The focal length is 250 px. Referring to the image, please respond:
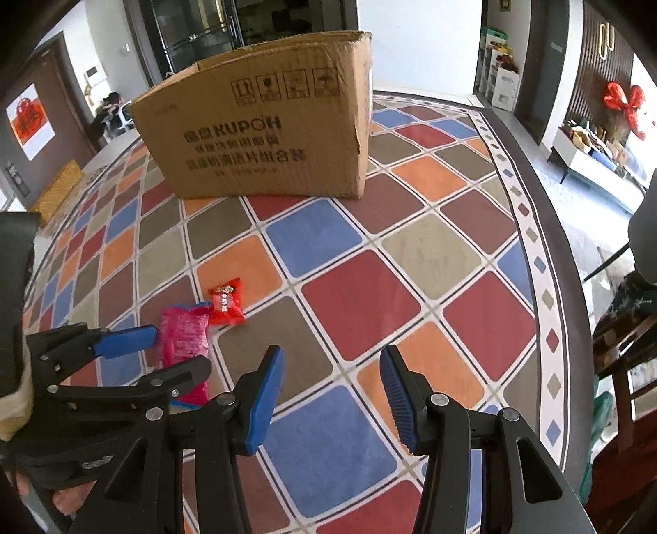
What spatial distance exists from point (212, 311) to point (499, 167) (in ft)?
1.198

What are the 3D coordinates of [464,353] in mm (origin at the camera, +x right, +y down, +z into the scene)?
(91, 49, 152)

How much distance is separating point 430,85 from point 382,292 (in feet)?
4.470

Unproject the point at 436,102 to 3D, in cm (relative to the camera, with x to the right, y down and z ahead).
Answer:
(21.3, -36.9, 38.7)

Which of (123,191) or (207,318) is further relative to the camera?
(123,191)

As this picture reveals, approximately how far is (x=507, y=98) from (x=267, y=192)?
11.902 feet

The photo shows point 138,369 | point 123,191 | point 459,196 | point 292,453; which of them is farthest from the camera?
point 123,191

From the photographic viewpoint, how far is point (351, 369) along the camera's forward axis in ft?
0.512

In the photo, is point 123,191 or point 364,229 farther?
point 123,191

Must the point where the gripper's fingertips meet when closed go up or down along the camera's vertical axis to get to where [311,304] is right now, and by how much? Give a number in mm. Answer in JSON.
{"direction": "up", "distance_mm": 21}

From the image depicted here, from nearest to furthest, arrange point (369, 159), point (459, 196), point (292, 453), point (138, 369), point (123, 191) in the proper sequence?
point (292, 453) < point (138, 369) < point (459, 196) < point (369, 159) < point (123, 191)

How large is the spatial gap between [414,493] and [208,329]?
0.186m

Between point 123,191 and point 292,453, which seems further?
point 123,191

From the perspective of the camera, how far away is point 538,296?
0.164 meters

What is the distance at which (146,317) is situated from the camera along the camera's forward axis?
0.621 ft

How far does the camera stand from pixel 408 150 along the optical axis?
27.8cm

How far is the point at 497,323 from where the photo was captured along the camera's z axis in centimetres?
15.9

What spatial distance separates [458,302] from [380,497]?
0.475 feet

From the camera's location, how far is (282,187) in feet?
0.768

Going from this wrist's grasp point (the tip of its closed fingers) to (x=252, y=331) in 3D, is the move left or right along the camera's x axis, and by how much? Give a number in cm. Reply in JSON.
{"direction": "left", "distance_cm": 5.9}

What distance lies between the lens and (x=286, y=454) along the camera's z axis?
0.426 feet

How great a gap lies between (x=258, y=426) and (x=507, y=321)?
0.597 ft

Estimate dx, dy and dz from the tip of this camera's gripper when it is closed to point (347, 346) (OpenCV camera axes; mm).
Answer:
(9, 5, 35)

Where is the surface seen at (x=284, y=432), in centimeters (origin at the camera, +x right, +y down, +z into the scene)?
(-3.0, 9.4, 13.8)

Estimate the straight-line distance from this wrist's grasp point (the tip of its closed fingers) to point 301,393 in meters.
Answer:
0.045

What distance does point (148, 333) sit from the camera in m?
0.156

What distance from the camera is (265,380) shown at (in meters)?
0.089
